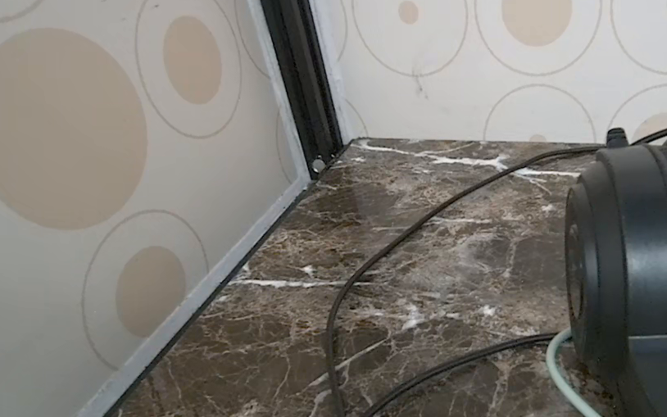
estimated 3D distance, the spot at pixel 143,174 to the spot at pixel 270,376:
176 mm
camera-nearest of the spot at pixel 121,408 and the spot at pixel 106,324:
The spot at pixel 121,408
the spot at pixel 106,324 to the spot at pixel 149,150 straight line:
108 mm
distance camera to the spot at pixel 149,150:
416 mm
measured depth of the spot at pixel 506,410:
239 mm
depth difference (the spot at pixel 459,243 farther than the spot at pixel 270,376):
50 mm
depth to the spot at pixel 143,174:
414 mm
